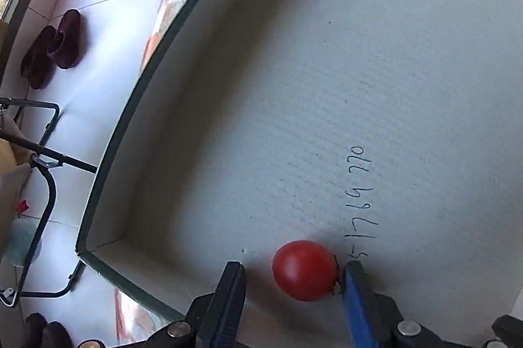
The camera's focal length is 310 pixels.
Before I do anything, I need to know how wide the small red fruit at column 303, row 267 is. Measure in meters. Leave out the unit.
0.023

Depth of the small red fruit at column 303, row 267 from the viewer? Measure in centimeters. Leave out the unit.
10.4

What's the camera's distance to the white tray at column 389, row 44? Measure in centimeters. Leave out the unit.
11.3

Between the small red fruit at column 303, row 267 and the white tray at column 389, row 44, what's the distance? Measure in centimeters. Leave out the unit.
9.6

